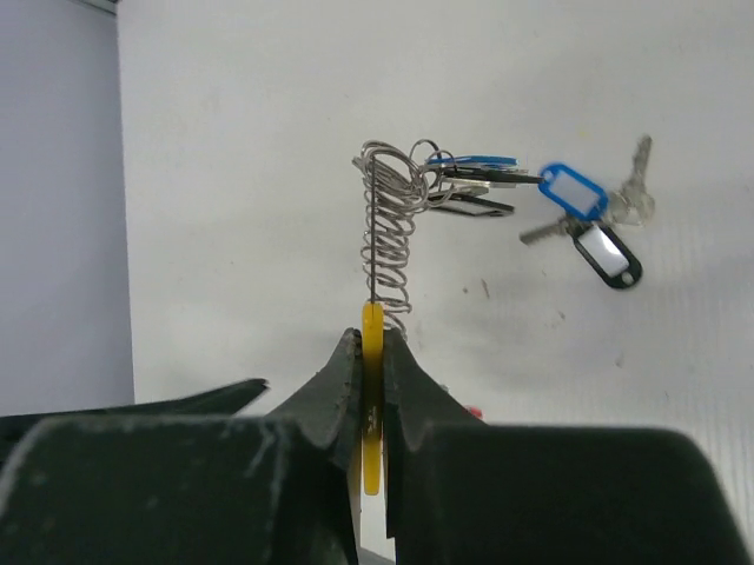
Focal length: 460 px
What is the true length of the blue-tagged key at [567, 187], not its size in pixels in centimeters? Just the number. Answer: 5
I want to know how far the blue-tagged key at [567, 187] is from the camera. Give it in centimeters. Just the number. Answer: 29
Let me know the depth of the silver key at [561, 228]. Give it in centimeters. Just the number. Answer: 29
